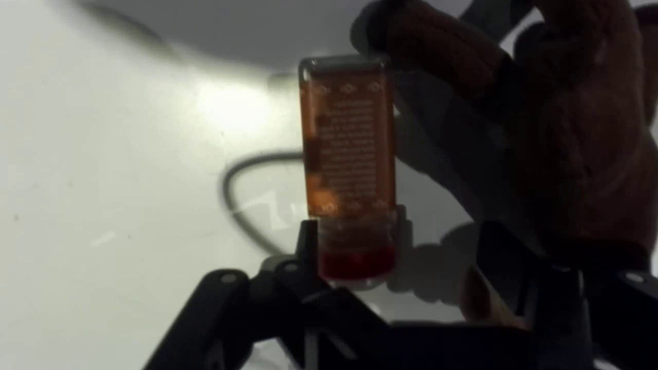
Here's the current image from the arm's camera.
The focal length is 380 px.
Based on this photo, what's the distance between the point at (419, 301) and the point at (195, 34), in meters?
=> Approx. 0.204m
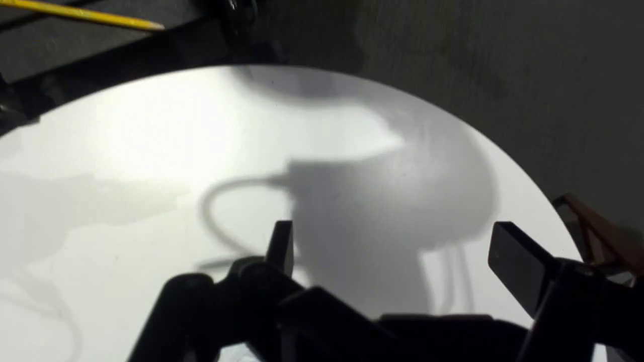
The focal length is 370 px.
Based on this photo, what's the distance between the point at (82, 266) and the point at (453, 162), in meters?
=> Approx. 0.451m
